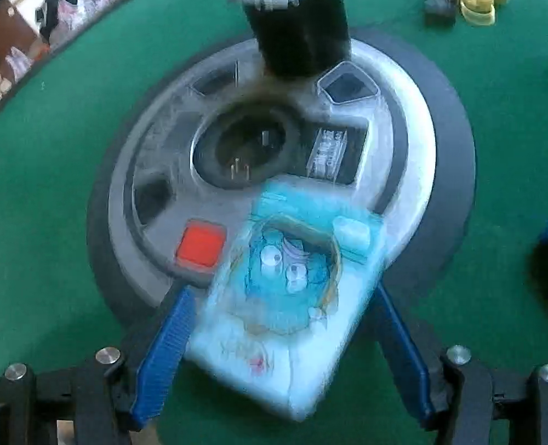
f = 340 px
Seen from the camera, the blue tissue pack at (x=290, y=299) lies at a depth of 0.114 m.
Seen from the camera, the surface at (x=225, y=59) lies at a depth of 0.218 m.
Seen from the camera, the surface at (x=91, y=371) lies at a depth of 0.069 m.
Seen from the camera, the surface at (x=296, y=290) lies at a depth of 0.114 m.
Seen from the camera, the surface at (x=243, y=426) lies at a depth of 0.117 m.
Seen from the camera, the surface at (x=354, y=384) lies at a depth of 0.112 m.
